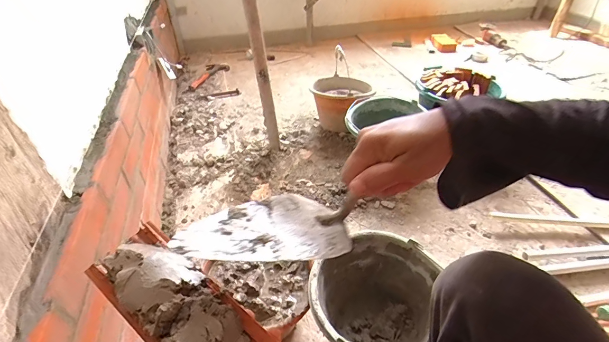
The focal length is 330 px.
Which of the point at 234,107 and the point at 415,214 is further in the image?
the point at 234,107

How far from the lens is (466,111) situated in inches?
11.73

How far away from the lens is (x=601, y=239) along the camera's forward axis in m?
0.89

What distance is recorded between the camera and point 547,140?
0.30m

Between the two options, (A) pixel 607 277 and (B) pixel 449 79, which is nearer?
(A) pixel 607 277

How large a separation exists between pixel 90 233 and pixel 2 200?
0.15 m

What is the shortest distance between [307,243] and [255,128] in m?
1.14

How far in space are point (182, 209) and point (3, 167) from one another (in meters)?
0.61

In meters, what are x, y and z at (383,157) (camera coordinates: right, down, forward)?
(0.072, -0.012, 0.300)

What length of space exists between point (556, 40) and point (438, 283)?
236.7 centimetres

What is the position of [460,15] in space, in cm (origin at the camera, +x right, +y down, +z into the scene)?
(106.3, -106.3, 224.7)

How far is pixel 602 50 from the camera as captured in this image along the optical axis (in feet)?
6.47

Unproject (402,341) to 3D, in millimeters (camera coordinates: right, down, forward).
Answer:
(201, 352, 679)

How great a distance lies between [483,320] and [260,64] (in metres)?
0.93

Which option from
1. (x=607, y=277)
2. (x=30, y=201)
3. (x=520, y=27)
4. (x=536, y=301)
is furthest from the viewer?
(x=520, y=27)

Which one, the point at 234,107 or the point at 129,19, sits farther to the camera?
the point at 234,107

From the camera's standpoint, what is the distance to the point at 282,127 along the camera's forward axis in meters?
1.38

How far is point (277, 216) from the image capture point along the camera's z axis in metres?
0.29

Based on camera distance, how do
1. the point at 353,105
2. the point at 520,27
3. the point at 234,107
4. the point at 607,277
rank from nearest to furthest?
the point at 607,277
the point at 353,105
the point at 234,107
the point at 520,27

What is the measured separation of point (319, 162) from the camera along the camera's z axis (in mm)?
1186

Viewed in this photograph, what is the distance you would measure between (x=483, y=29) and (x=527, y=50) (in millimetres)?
359

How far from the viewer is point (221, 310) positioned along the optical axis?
240 mm

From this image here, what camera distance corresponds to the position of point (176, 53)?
2.05 meters
